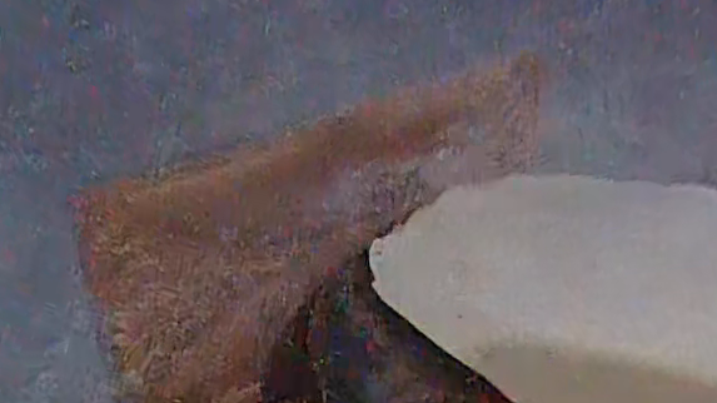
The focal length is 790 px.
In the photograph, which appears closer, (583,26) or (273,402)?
(583,26)

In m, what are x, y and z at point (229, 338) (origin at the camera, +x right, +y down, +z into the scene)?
(-0.141, 0.150, 0.867)

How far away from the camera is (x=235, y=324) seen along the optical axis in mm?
858

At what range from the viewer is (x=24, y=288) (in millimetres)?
801

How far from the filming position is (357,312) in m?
0.857

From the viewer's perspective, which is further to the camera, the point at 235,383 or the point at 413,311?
the point at 235,383

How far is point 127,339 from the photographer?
0.855 meters

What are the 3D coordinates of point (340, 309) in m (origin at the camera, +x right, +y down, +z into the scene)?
(-0.019, 0.117, 0.856)

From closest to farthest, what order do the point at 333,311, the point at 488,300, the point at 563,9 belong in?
the point at 563,9, the point at 488,300, the point at 333,311

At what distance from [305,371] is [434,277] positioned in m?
0.218

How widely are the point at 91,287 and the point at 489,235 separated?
409 millimetres

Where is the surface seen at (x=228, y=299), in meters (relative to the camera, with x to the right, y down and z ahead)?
(-0.138, 0.104, 0.839)

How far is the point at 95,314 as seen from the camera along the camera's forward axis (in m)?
0.835

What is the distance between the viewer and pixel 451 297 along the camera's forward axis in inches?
30.26

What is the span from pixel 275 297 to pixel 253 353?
0.263 feet

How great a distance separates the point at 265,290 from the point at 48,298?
224 mm

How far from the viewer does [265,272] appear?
0.827 meters

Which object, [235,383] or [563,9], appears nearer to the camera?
[563,9]

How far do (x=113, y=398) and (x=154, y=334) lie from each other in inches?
3.79

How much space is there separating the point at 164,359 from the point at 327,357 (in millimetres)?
180

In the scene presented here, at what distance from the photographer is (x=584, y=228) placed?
735 mm

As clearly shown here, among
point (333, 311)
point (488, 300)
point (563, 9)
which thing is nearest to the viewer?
point (563, 9)

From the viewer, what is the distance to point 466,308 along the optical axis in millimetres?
766
